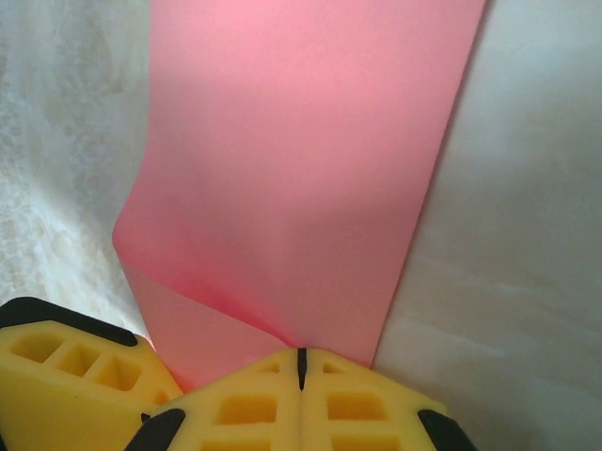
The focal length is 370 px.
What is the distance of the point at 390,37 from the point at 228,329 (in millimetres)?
89

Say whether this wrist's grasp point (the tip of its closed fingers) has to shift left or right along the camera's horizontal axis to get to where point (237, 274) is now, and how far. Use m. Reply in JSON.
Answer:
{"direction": "left", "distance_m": 0.019}

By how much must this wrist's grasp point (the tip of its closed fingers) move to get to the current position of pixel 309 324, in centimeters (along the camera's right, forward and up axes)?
(0.2, 0.0, 1.1)

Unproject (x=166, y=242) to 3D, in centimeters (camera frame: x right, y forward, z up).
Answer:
(-4.8, 13.0, -0.5)

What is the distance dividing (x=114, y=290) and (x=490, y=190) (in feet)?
0.550

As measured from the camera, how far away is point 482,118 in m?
0.060

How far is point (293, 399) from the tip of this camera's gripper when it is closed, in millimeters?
27

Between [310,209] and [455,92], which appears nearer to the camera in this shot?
[455,92]

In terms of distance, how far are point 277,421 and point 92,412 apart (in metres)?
0.062

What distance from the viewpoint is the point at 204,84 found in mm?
102

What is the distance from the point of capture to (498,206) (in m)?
0.061

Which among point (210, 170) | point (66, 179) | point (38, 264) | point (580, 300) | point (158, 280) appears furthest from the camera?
point (38, 264)

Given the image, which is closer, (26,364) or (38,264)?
(26,364)

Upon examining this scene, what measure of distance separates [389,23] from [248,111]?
4.0cm

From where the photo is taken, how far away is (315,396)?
6.8 cm

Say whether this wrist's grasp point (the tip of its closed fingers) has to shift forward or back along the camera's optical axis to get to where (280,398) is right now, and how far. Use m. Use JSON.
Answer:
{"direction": "back", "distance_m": 0.025}

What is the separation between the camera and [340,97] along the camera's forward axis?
0.076m

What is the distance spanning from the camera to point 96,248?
0.579 feet

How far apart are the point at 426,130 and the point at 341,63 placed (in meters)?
0.023

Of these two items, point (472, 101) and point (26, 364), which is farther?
point (26, 364)

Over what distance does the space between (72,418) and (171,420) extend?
54 millimetres

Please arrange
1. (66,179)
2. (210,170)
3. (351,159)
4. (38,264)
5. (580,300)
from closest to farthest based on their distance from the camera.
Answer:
(580,300)
(351,159)
(210,170)
(66,179)
(38,264)

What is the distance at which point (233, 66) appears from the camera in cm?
9.4

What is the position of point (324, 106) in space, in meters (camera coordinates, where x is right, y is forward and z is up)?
(0.005, 0.079, 0.026)

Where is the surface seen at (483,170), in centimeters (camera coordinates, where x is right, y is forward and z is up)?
(3.0, 6.2, 1.0)

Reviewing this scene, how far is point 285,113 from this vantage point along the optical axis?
8.6 centimetres

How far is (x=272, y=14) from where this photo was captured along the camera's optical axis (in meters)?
0.083
